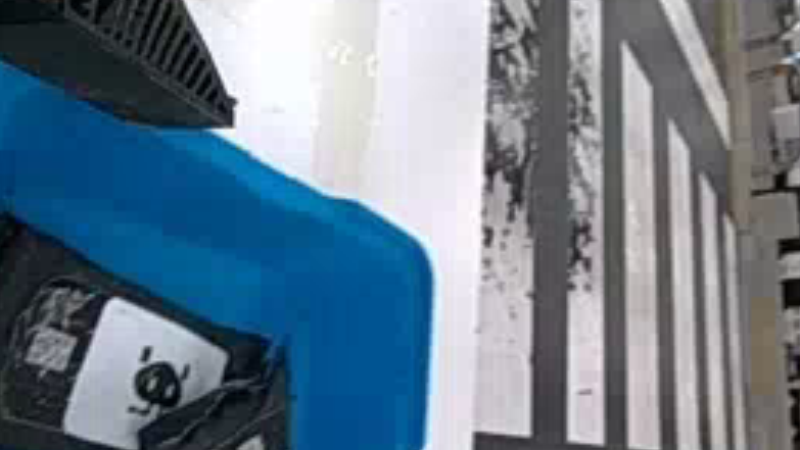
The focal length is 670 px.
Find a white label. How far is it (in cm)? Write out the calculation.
Pixel: (151, 368)
Endpoints: (121, 447), (171, 322)
Size in the image = √((171 − 121)² + (447 − 322)²) = 135 px
Real size ≈ 5.6 cm
Depth = focal length × real size / size in the image = 670 × 5.6 / 135 = 27.8 cm
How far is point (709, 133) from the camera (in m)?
5.689
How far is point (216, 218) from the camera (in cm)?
31.5
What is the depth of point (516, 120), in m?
2.454
